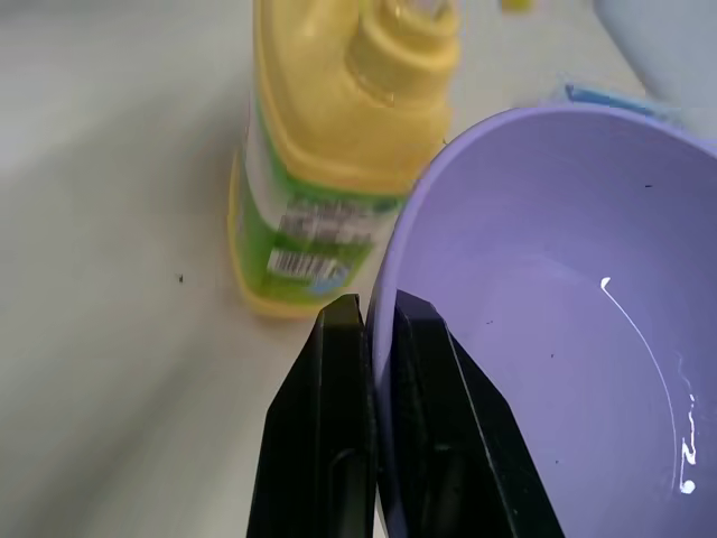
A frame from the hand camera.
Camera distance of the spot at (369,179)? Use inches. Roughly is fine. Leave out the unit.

5

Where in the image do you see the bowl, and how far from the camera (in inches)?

(559,336), 5 inches

